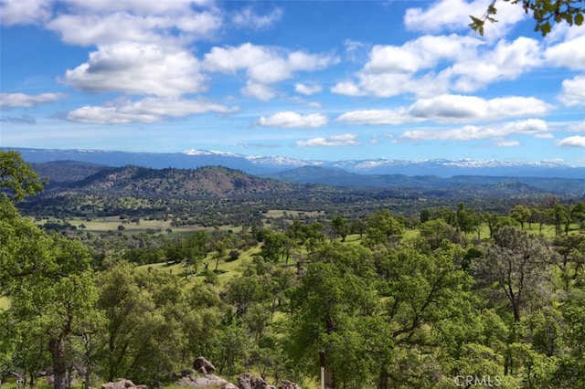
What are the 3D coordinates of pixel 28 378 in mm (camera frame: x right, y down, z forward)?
(-31427, 21950, 48969)

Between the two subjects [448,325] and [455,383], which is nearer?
[455,383]

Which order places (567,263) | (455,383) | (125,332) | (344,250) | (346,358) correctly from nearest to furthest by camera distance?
(455,383)
(346,358)
(125,332)
(344,250)
(567,263)

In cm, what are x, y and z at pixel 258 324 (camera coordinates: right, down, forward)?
(-543, 2064, 6512)

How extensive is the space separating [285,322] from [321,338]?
7.62 metres

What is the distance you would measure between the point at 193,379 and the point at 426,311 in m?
22.6

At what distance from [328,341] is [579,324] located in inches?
607

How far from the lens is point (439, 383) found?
2348cm

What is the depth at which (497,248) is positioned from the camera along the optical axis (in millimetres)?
46031

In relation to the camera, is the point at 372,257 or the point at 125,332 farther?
the point at 372,257

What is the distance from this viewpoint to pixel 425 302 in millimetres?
30484

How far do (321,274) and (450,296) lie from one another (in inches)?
381

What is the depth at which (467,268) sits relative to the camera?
248ft

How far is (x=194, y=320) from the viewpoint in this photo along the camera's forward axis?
4153 cm

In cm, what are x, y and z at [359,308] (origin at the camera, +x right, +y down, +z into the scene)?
(530, 898, 3244)

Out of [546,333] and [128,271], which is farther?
[128,271]

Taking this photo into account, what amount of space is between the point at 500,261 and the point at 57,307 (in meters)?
41.8

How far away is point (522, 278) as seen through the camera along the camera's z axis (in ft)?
144

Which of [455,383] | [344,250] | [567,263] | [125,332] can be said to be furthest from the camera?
[567,263]

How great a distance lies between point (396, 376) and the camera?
28.4 meters

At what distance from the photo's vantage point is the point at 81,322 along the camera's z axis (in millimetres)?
31234

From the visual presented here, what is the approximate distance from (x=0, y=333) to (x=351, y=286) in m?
21.8

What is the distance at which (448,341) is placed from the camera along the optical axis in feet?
90.9
